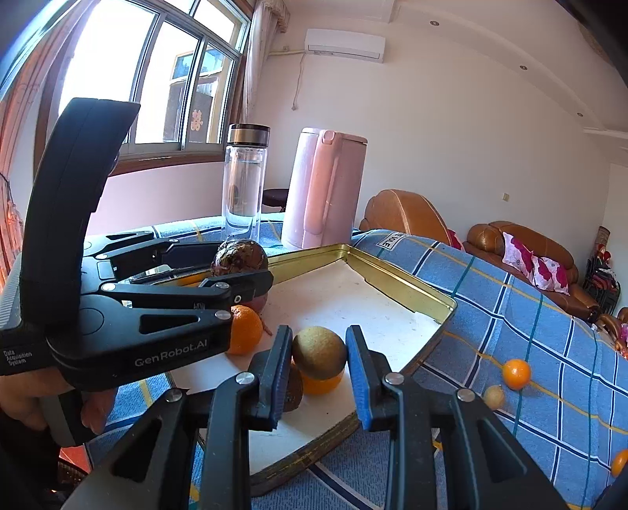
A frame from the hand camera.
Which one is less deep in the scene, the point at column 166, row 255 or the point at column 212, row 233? the point at column 166, row 255
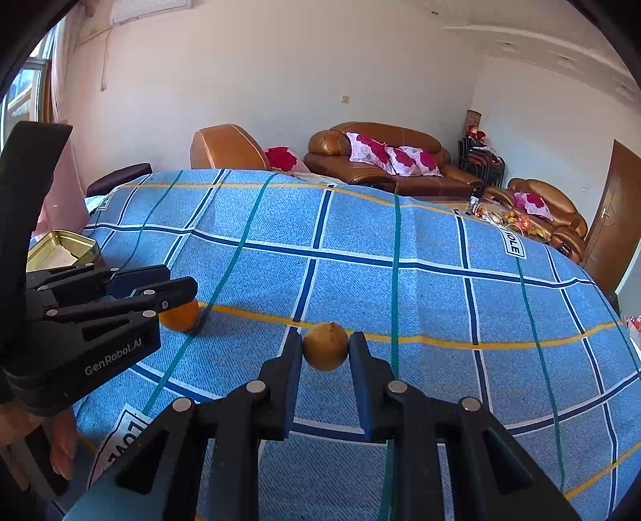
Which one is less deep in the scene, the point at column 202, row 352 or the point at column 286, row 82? the point at column 202, row 352
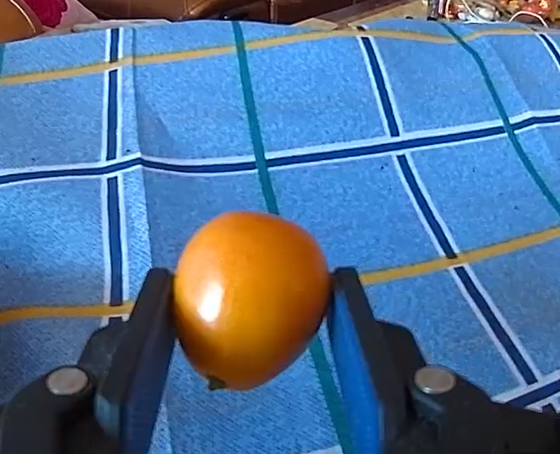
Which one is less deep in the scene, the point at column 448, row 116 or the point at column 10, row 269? the point at column 10, row 269
